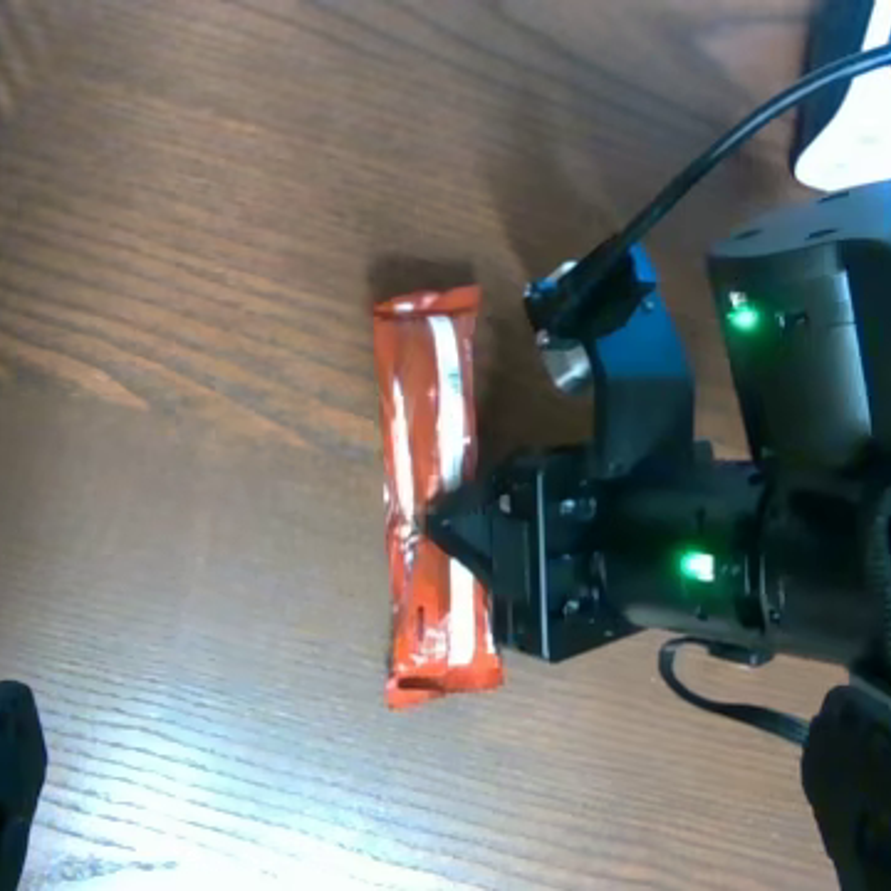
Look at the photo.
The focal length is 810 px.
- What is the depth gap between the gripper fingertips and the red wrapper seen at column 444, row 644, along the approach direction only?
A) 1550 mm B) 389 mm C) 195 mm D) 776 mm
- C
- Relative to my gripper, is the red wrapper seen at column 444, row 644 on the left or the right?
A) left B) right
- B
